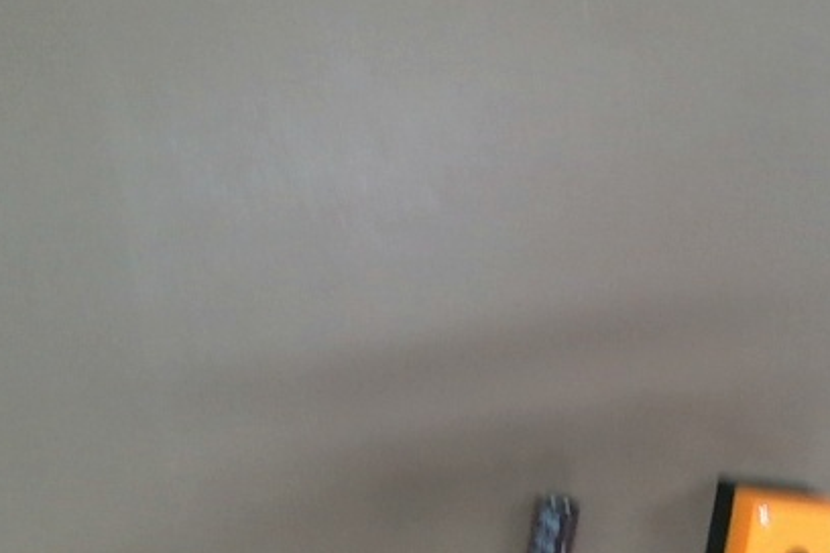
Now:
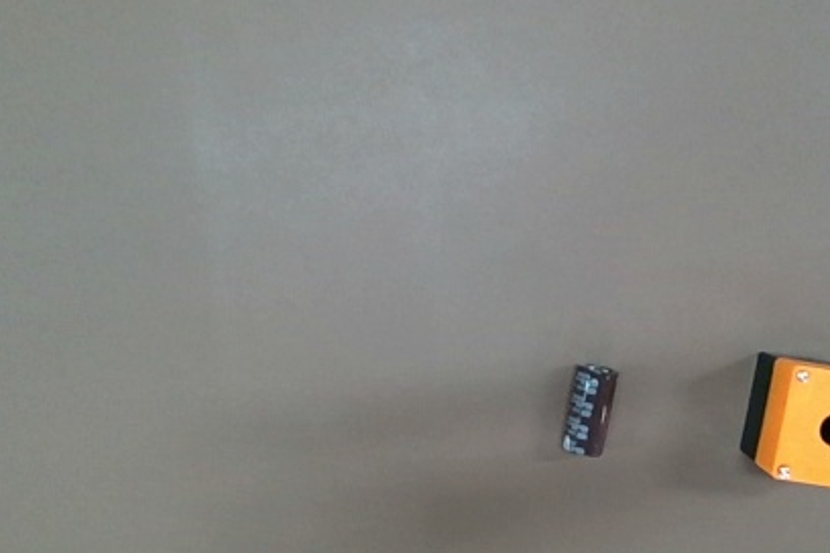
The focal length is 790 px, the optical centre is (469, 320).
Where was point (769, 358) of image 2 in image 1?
[730, 486]
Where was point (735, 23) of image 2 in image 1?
[692, 153]
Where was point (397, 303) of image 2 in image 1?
[354, 437]
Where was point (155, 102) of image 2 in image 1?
[96, 236]
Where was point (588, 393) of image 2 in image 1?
[550, 528]
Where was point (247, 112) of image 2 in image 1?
[193, 246]
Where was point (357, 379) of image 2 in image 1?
[312, 514]
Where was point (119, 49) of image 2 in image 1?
[56, 181]
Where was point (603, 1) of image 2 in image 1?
[560, 131]
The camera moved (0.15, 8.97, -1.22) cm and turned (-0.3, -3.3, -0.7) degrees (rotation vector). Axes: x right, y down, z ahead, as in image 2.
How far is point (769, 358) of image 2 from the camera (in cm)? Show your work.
In image 1: (730, 486)
Lens distortion: small
Without the rotation = (730, 486) rotated by (0.3, 3.3, 0.7) degrees = (779, 489)
Parallax in y = 489 - 358 = 131 px
Pixels from centre = 489 - 320 = 169 px
Depth = (focal length * move down - pixels from centre * move ahead) / parallax = (790 * 8.97 - 169 * (-1.22)) / 131 = (7086.3 - (-206.18)) / 131 = 7292.48 / 131 = 55.7 cm
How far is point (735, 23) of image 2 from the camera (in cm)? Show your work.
In image 1: (692, 153)
Lens distortion: small
Without the rotation = (692, 153) rotated by (0.3, 3.3, 0.7) degrees = (744, 149)
Parallax in y = 149 - 23 = 126 px
Pixels from centre = 149 - 320 = -171 px
Depth = (focal length * move down - pixels from centre * move ahead) / parallax = (790 * 8.97 - (-171) * (-1.22)) / 126 = (7086.3 - 208.62) / 126 = 6877.68 / 126 = 54.6 cm
